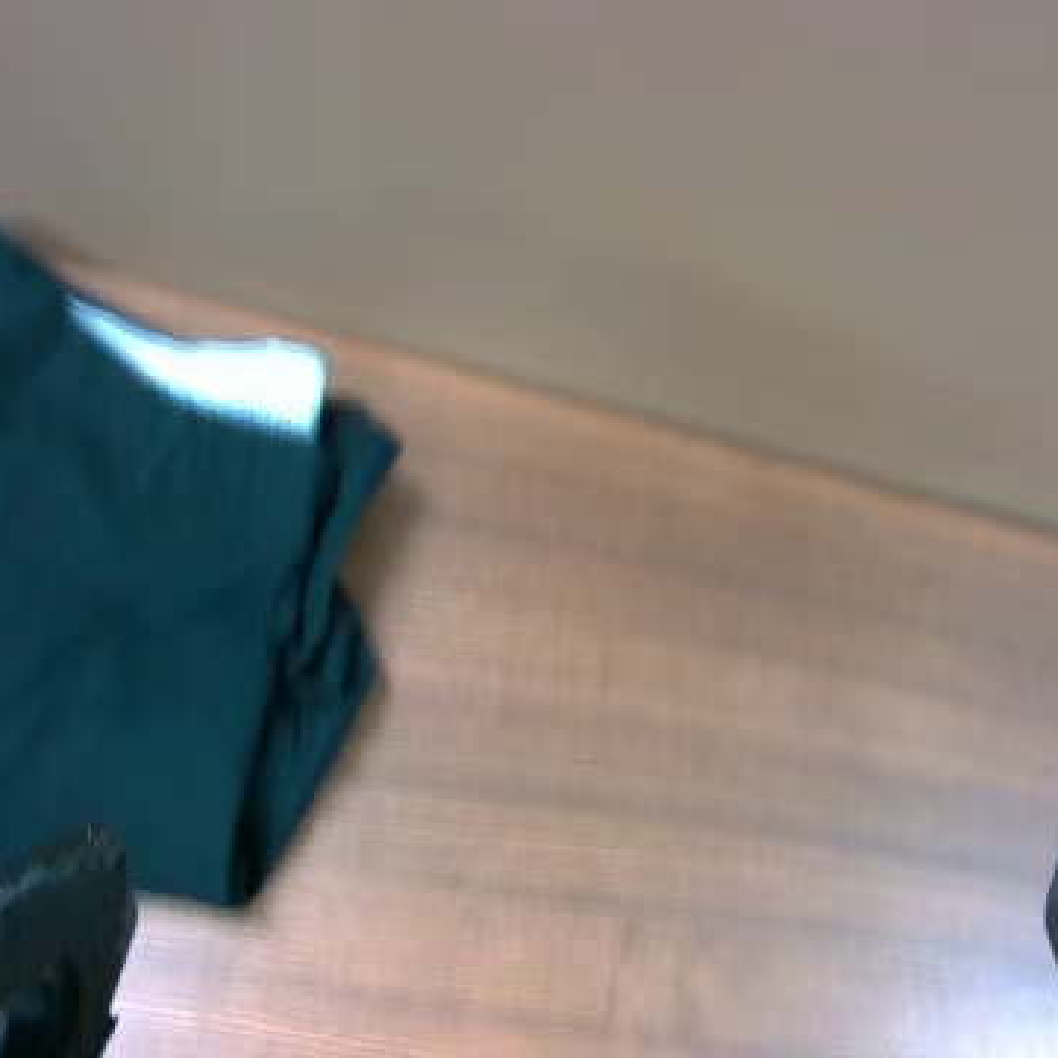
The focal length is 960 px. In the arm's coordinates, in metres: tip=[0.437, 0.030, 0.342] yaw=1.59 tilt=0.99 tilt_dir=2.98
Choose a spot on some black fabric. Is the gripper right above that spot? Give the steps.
Black fabric: pixel (13, 642)
Going straight down, the gripper lands at: (363, 1013)
Error right in the image ≈ -0.161 m
Error up in the image ≈ 0.134 m
Image right, in the arm's axes = (cos(yaw), sin(yaw)) = (cos(1.59), sin(1.59)) = (-0.019, 1.000)
Image up, in the arm's axes = (-sin(yaw), cos(yaw)) = (-1.000, -0.019)
Move = error right · image right + error up · image up = -0.161 · (-0.019, 1.000) + 0.134 · (-1.000, -0.019) = (-0.131, -0.164) m
Goal = tip + move = (0.437, 0.030) + (-0.131, -0.164) = (0.306, -0.134) m
Distance to move = √((-0.131)² + (-0.164)²) = 0.210 m
Lined up (within 0.02 m)? 0.210 ≥ 0.02, so no
